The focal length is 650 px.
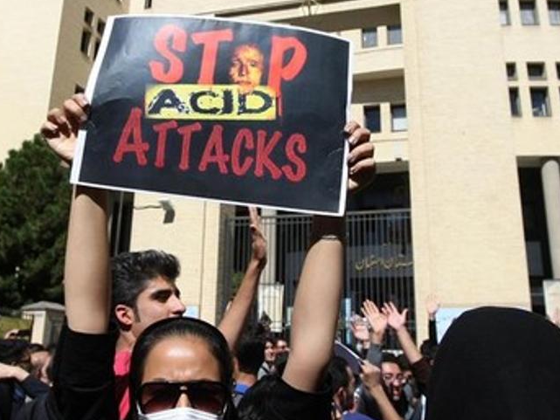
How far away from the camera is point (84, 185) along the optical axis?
2286 millimetres

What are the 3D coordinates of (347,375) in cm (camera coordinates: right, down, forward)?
(45, 110, 442)

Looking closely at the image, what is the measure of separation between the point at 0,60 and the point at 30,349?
2534 centimetres

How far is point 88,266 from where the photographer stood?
211 cm

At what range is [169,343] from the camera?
81.4 inches

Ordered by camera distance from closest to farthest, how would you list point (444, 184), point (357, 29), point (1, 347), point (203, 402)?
point (203, 402) → point (1, 347) → point (444, 184) → point (357, 29)

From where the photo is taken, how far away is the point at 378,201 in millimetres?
28427

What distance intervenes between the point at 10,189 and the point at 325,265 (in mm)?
23009

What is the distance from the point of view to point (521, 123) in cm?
2799

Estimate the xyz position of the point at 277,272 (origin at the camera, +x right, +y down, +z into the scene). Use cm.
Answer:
(-9, 230, 2422)

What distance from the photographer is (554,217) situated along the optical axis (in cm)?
2714

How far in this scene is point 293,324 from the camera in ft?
7.09

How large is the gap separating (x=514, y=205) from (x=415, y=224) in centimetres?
270

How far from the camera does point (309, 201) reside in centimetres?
233

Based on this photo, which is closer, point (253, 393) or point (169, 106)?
point (169, 106)

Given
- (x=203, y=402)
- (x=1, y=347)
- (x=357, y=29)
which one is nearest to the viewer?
(x=203, y=402)

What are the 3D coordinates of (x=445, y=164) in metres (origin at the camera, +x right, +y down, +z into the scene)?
(4.64, -1.27, 18.14)

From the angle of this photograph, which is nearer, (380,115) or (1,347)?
(1,347)

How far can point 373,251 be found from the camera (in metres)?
18.9

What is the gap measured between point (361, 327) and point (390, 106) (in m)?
18.9

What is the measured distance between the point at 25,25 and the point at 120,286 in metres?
28.4

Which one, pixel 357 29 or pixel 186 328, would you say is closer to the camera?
pixel 186 328

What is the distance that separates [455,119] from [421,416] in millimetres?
13482
